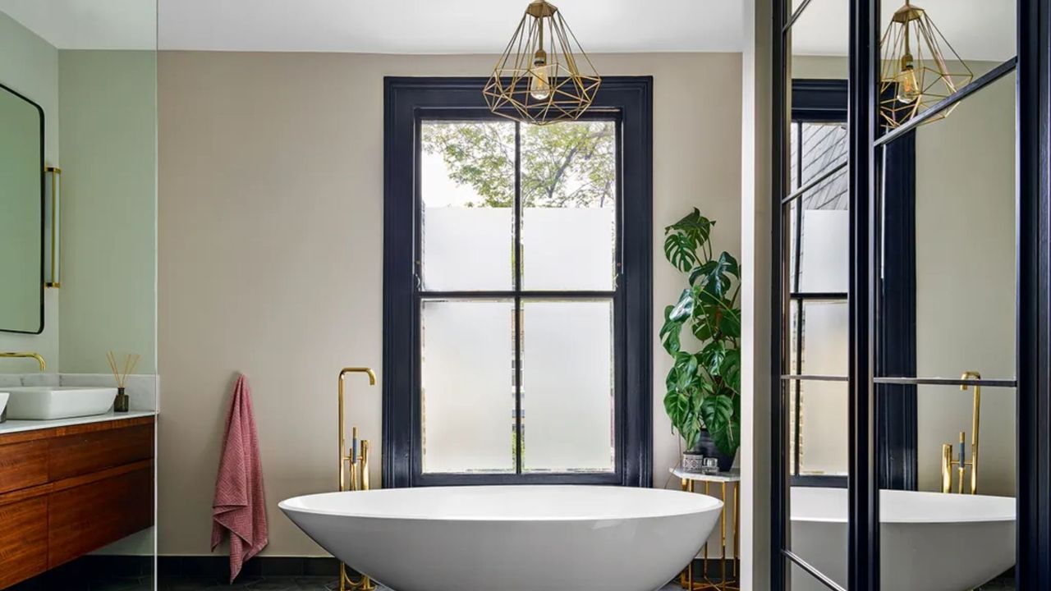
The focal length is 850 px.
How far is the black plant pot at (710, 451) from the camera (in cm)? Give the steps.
Opposite edges: (696, 437), (733, 464)
Actual size ≈ 19.6 cm
Size in the image = sqrt((733 - 696)^2 + (464 - 437)^2) = 46 px
Depth = focal length * actual size / size in the image = 850 * 19.6 / 46 = 362.2 cm
